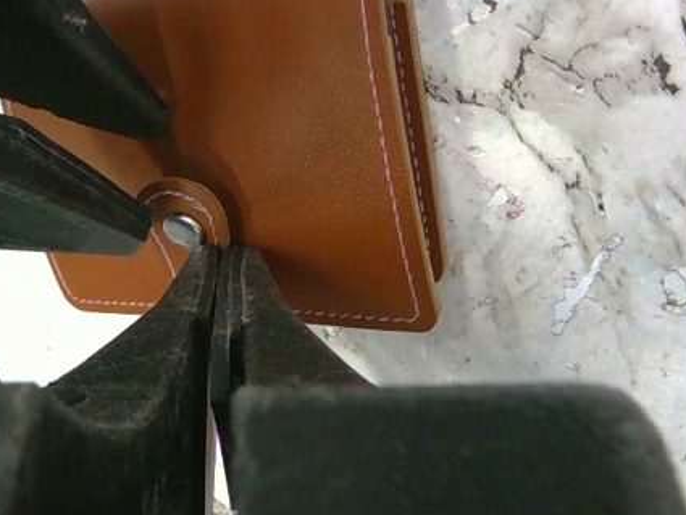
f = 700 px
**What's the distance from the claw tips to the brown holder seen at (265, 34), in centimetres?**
Approx. 4.8 centimetres

